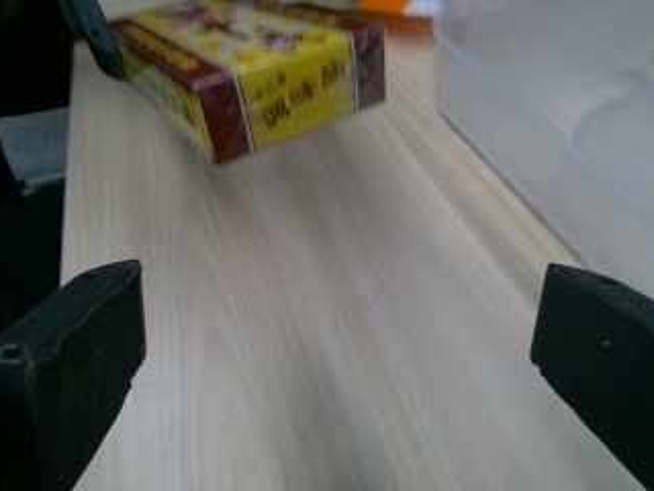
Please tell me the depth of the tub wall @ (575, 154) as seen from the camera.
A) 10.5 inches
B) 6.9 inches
B)
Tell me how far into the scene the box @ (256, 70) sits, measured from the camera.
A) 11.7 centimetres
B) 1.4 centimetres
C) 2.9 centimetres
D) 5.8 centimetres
A)
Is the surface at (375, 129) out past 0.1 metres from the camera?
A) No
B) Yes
B)
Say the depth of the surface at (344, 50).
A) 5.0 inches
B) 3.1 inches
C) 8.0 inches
A)
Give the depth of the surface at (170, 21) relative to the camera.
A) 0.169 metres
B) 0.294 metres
A)
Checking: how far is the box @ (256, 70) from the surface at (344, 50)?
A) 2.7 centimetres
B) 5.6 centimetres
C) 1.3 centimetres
A)
